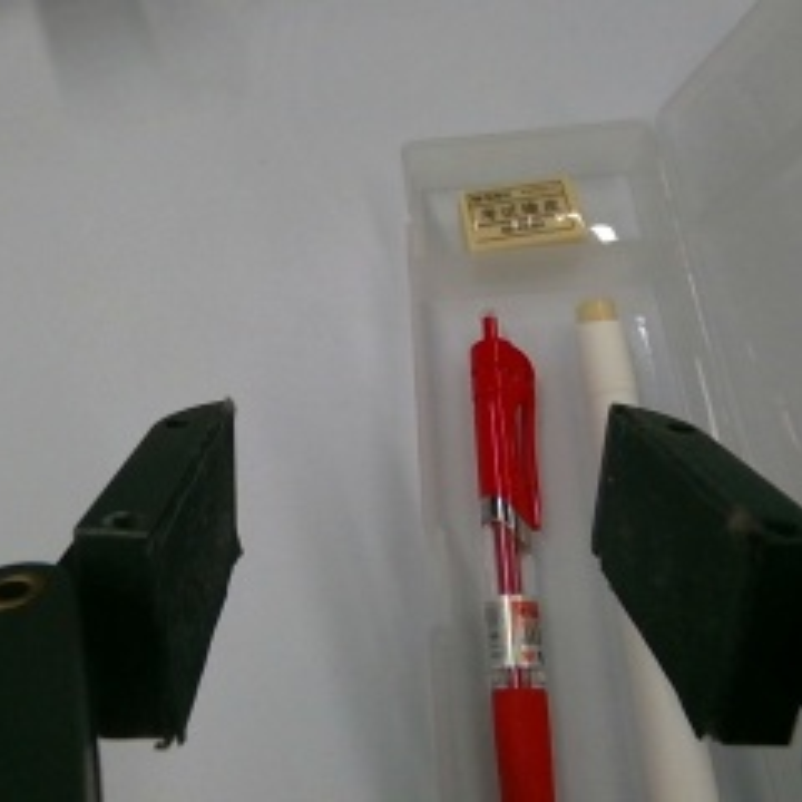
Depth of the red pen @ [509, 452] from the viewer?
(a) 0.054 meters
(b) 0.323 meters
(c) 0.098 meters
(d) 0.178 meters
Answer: (d) 0.178 meters
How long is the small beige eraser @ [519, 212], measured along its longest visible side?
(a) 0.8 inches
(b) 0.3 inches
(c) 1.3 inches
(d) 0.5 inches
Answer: (c) 1.3 inches
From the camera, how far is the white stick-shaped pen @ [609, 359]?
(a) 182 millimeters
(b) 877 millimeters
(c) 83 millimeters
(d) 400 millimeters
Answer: (a) 182 millimeters
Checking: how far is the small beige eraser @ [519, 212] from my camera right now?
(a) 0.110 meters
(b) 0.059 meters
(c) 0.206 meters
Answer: (c) 0.206 meters
